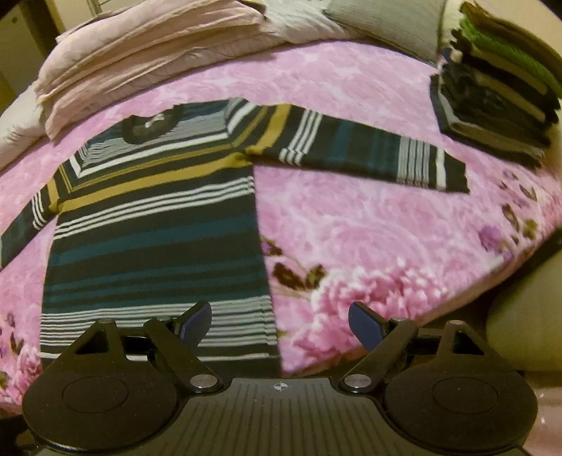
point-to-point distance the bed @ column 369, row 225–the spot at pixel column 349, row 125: 23.3 cm
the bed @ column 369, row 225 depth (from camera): 39.5 cm
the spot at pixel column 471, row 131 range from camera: 44.1 cm
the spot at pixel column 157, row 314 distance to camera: 36.7 cm
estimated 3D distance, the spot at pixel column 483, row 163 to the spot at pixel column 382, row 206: 30.8 cm
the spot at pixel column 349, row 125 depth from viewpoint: 49.0 cm
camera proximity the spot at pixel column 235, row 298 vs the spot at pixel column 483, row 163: The spot at pixel column 235, row 298
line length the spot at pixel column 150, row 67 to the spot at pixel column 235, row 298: 68.5 cm
